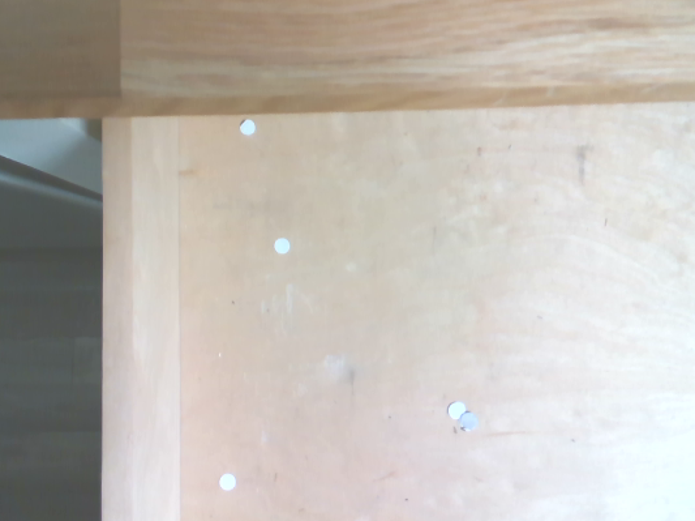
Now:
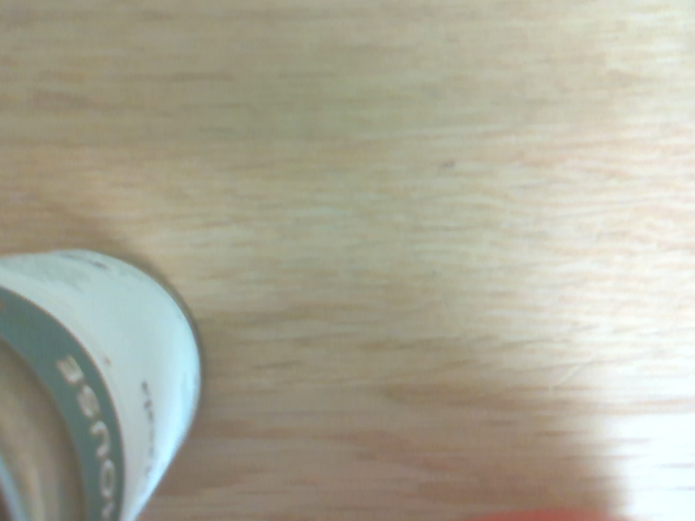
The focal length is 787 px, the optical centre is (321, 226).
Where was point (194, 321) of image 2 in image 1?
out of view
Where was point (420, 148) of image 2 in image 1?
out of view
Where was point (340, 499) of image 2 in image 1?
out of view
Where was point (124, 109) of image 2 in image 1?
out of view
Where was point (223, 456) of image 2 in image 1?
out of view
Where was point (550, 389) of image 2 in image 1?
out of view
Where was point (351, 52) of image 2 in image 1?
out of view
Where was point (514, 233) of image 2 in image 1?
out of view
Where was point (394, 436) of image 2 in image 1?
out of view
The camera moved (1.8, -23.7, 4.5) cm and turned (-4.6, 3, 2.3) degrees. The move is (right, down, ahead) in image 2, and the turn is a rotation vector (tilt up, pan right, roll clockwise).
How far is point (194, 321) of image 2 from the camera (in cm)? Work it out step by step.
Match in image 1: out of view, so can't triangulate
Depth by eye ≈ 14.5 cm
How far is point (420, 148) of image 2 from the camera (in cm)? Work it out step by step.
Match in image 1: out of view, so can't triangulate
Depth by eye ≈ 14.6 cm
